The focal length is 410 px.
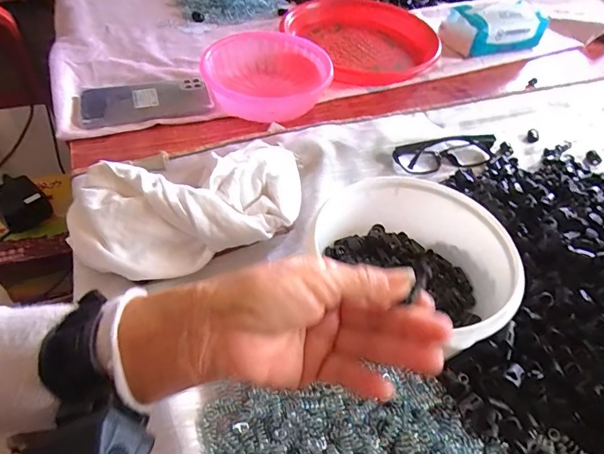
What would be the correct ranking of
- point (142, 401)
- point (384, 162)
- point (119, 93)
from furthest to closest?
point (119, 93)
point (384, 162)
point (142, 401)

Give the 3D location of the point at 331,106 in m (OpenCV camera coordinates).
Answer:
(0.043, -0.175, 0.606)

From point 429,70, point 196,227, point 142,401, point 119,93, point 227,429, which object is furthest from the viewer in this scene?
point 429,70

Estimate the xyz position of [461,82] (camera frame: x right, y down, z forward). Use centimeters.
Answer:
(26.4, -23.9, 68.7)

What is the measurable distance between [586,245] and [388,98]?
0.375 meters

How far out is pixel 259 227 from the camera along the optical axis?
37.2cm

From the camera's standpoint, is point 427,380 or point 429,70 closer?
point 427,380

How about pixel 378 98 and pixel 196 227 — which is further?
pixel 378 98

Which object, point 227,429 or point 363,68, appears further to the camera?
point 363,68

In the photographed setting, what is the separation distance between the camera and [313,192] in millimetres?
458

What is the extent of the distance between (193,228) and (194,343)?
17.5 cm

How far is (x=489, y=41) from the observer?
696 mm

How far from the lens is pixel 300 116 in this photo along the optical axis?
22.86 inches

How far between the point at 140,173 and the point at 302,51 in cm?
35.9

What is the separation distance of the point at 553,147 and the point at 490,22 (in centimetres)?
26.1

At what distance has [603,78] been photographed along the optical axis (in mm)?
710

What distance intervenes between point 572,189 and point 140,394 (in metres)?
0.414

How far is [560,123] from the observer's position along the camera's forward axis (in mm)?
590

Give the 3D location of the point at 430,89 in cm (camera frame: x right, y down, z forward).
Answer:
(20.4, -21.7, 65.8)

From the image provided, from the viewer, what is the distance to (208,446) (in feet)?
0.952

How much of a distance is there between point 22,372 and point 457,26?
765 mm

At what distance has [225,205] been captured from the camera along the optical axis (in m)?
0.368

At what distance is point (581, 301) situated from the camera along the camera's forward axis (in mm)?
312
